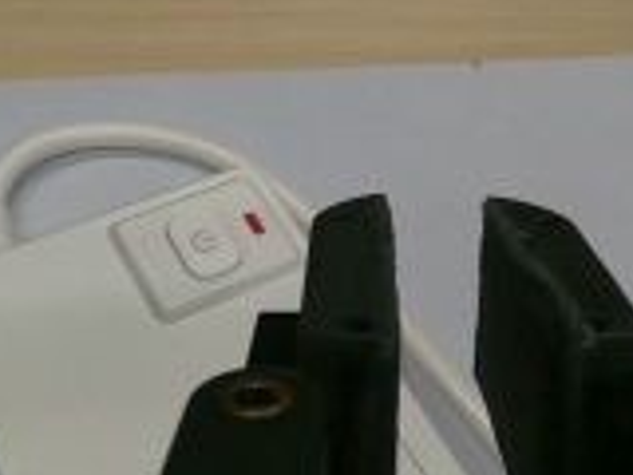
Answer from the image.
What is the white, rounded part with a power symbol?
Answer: A power button
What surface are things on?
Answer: A pale grey surface, with light wood beyond
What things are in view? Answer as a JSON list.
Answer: ["white power strip", "white cable", "power switch", "red indicator", "black gripper jaws"]
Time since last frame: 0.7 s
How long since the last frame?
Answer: It has been 0.7 s since the last frame.
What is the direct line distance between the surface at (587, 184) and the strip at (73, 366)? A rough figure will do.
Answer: 17 cm
